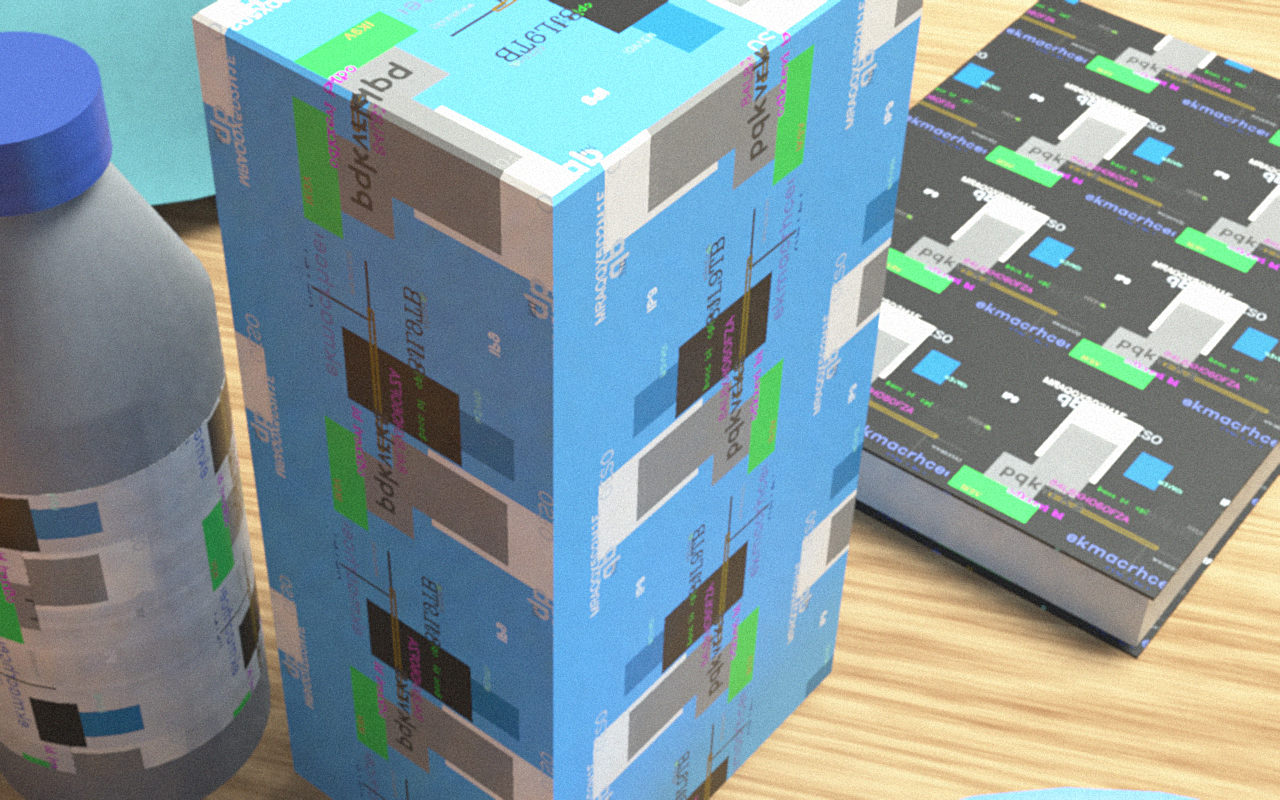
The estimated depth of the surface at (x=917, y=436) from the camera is 45.3cm.
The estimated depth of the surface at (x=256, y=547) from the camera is 45.0cm.
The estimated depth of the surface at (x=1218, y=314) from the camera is 48.6cm.
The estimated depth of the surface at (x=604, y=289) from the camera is 28.2cm.
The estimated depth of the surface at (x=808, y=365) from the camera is 34.9cm.
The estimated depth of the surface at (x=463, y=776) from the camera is 36.2cm.
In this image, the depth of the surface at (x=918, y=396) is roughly 46.2cm.
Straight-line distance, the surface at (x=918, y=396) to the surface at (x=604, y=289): 19.2cm.
